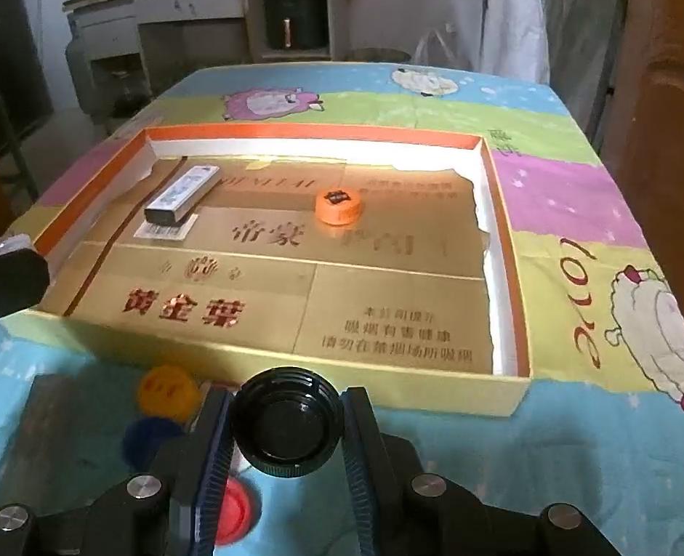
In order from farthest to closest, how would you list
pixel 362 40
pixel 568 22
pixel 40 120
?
pixel 40 120
pixel 362 40
pixel 568 22

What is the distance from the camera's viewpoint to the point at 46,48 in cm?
207.3

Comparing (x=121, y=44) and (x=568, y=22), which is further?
(x=121, y=44)

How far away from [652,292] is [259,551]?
28.4cm

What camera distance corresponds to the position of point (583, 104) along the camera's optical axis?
1.22m

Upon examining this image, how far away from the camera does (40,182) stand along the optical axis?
168.6 centimetres

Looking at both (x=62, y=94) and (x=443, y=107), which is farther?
(x=62, y=94)

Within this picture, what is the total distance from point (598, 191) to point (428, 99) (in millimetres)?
227

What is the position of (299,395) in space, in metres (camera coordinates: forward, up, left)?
(0.118, -0.032, 0.011)

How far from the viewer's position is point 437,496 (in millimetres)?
72

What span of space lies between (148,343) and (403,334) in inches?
5.04

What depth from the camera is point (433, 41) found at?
1.20 meters

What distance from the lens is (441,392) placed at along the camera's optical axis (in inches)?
7.26

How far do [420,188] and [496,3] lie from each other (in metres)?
1.23

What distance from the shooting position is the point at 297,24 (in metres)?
1.54

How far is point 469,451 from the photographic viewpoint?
0.601ft

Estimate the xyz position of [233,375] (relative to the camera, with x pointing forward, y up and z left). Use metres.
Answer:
(0.200, -0.045, 0.050)

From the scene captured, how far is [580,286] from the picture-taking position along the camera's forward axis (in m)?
0.26

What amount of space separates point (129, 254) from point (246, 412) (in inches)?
8.21

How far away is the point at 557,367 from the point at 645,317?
8.9 cm

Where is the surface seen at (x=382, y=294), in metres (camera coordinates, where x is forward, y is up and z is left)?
(0.251, -0.009, -0.023)

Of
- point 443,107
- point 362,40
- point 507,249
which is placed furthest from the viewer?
point 362,40

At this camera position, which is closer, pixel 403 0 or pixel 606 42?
pixel 606 42
